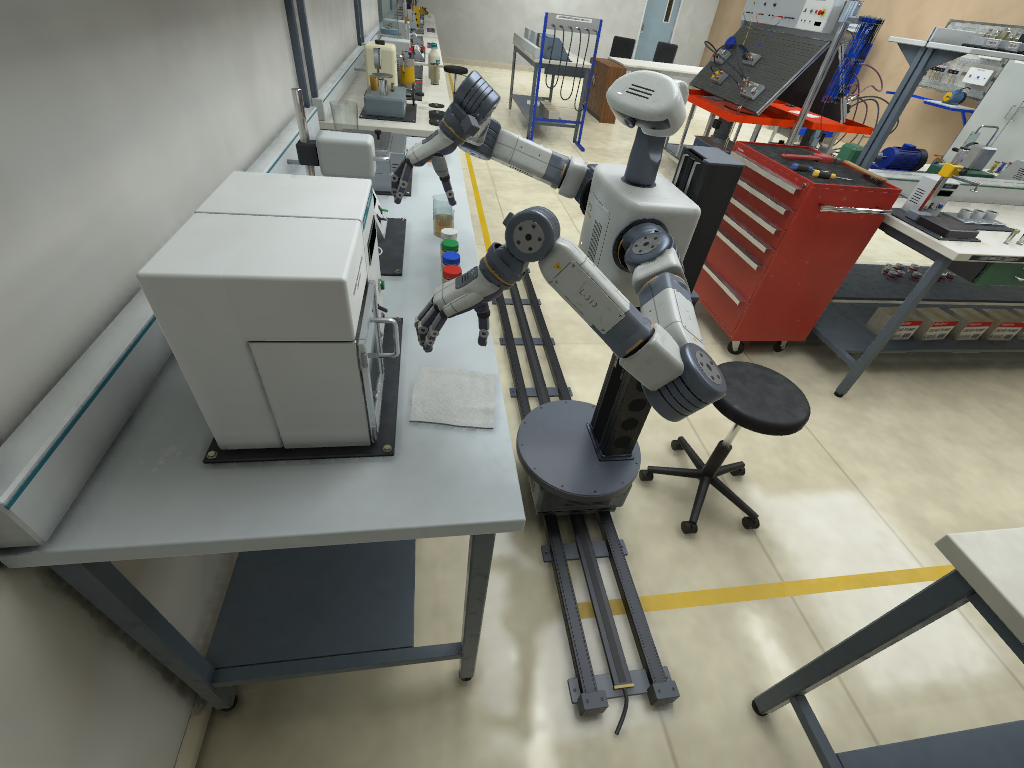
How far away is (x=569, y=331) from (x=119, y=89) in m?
2.105

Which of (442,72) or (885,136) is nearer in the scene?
(885,136)

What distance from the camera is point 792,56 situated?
4.214m

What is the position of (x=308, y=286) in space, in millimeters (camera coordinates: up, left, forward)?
(124, 258, 578)

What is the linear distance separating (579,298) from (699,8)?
13.127 meters

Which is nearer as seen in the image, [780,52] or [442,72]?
[442,72]

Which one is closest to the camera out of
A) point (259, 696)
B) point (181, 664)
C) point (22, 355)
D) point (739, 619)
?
point (22, 355)

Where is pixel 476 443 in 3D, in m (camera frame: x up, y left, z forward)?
(-0.108, 0.065, 0.829)

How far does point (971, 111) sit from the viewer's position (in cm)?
533.4

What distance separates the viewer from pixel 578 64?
5.366 m

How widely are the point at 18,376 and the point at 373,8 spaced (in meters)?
6.104

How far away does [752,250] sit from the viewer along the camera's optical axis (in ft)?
7.733

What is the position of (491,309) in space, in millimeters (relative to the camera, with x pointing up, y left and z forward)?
(449, 123, 2743)

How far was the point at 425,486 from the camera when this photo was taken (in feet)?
2.457

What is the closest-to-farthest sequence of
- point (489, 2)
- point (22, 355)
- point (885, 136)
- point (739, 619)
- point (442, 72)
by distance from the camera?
point (22, 355)
point (739, 619)
point (885, 136)
point (442, 72)
point (489, 2)

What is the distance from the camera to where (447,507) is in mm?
724

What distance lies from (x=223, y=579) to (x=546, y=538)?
998 millimetres

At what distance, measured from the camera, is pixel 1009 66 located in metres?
4.878

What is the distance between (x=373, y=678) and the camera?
1.266 meters

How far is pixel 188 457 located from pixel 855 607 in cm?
200.8

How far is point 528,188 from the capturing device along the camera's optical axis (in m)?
4.438

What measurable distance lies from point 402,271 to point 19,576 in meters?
0.937

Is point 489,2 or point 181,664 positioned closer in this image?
point 181,664
